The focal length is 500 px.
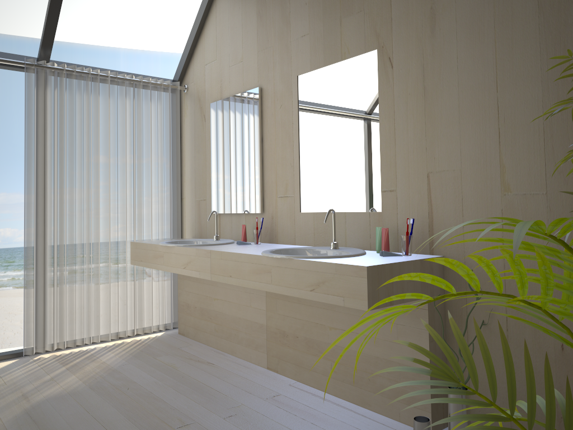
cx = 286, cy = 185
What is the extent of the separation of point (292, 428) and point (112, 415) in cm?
91

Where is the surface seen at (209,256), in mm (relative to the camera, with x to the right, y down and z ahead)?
(-451, 419, 2906)

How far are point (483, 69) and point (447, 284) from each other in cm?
173

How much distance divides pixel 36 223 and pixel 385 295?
2.66 metres

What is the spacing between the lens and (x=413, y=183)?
2.44 m

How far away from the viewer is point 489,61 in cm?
214

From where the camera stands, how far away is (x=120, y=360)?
11.0 feet

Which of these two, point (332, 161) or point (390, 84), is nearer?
point (390, 84)

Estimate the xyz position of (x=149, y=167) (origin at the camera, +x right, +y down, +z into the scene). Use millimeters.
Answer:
(-1117, -147, 4029)

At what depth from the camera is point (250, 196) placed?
3.47m

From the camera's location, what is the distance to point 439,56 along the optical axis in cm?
233

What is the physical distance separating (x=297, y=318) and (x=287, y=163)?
97 cm

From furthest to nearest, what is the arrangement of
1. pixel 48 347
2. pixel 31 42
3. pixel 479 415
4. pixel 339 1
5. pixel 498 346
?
pixel 31 42
pixel 48 347
pixel 339 1
pixel 498 346
pixel 479 415

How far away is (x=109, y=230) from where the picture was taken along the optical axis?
379cm

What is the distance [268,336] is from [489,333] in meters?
1.42

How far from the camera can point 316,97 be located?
9.84ft

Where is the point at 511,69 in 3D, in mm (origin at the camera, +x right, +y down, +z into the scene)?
(937, -484, 2066)

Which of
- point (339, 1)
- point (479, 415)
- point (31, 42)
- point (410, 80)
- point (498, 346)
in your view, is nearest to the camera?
point (479, 415)

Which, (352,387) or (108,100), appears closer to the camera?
(352,387)

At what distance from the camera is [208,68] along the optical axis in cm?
399

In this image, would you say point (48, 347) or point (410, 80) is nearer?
point (410, 80)

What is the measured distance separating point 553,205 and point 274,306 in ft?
5.67

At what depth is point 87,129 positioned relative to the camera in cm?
375
